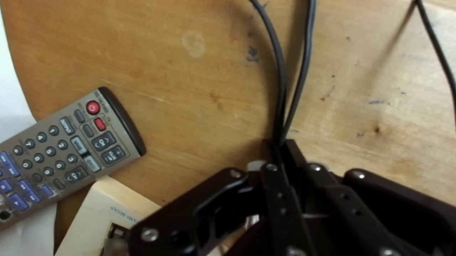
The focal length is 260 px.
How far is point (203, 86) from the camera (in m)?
0.167
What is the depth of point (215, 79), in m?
0.165
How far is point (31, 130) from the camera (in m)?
0.165
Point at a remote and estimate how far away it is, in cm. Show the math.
Pixel: (64, 153)
Endpoints: (37, 122), (75, 191)
Span in the image = √((75 - 37)² + (191 - 122)²) = 79 px
Physical span ≈ 5.0 cm
Distance from the camera = focal length · physical span / span in the image = 260 · 5.0 / 79 = 16.5 cm
